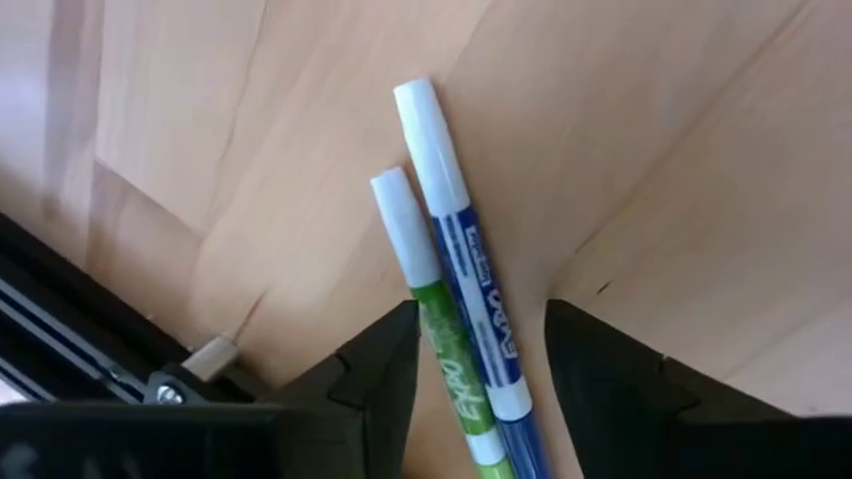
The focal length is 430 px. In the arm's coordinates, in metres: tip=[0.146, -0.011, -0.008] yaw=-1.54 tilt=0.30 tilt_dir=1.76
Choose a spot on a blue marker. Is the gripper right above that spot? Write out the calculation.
Blue marker: pixel (469, 306)
Spot straight below the gripper: (471, 314)
Offset right in the image ≈ -0.001 m
Offset up in the image ≈ 0.002 m
Image right, in the arm's axes = (cos(yaw), sin(yaw)) = (cos(-1.54), sin(-1.54)) = (0.031, -1.000)
Image up, in the arm's axes = (-sin(yaw), cos(yaw)) = (1.000, 0.031)
Move = offset right * image right + offset up * image up = -0.001 * (0.031, -1.000) + 0.002 * (1.000, 0.031) = (0.002, 0.001) m
Target = tip + move = (0.146, -0.011) + (0.002, 0.001) = (0.148, -0.010) m
Length of the move = sqrt(0.002^2 + 0.001^2) = 0.002 m
Lined up (within 0.02 m)? 0.002 < 0.02, so yes
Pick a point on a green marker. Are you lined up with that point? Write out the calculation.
Green marker: pixel (446, 349)
Spot straight below the gripper: (471, 314)
Offset right in the image ≈ -0.007 m
Offset up in the image ≈ -0.013 m
Image right, in the arm's axes = (cos(yaw), sin(yaw)) = (cos(-1.54), sin(-1.54)) = (0.031, -1.000)
Image up, in the arm's axes = (-sin(yaw), cos(yaw)) = (1.000, 0.031)
Move = offset right * image right + offset up * image up = -0.007 * (0.031, -1.000) + (-0.013) * (1.000, 0.031) = (-0.013, 0.007) m
Target = tip + move = (0.146, -0.011) + (-0.013, 0.007) = (0.133, -0.004) m
Length of the move = sqrt((-0.013)^2 + 0.007^2) = 0.015 m
Lined up (within 0.02 m)? 0.015 < 0.02, so yes
